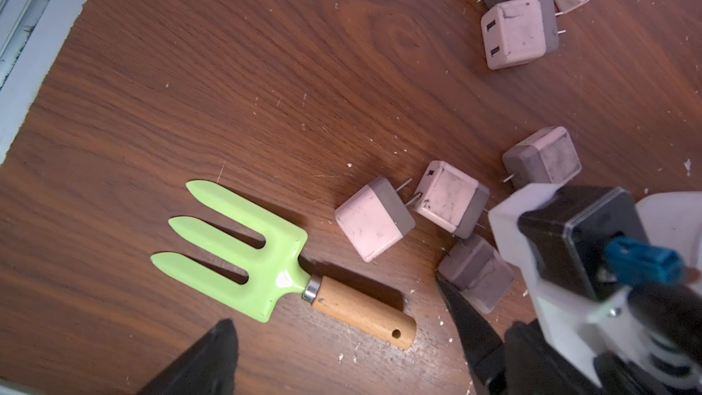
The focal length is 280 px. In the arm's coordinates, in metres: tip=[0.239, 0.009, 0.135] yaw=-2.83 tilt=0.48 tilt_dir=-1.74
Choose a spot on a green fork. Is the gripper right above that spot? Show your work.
Green fork: at (270, 264)
Going straight down, the gripper lands at: (331, 225)
Error right in the image: about -0.044 m
Error up in the image: about -0.020 m
Image right, in the arm's axes = (cos(yaw), sin(yaw)) = (cos(-2.83), sin(-2.83)) = (-0.952, -0.307)
Image up, in the arm's axes = (-sin(yaw), cos(yaw)) = (0.307, -0.952)
Move = error right * image right + error up * image up = -0.044 * (-0.952, -0.307) + (-0.020) * (0.307, -0.952) = (0.036, 0.033) m
Target = tip + move = (0.239, 0.009) + (0.036, 0.033) = (0.275, 0.042) m
Length of the move = sqrt(0.036^2 + 0.033^2) = 0.049 m
Lined up (within 0.02 m)? 0.049 >= 0.02, so no
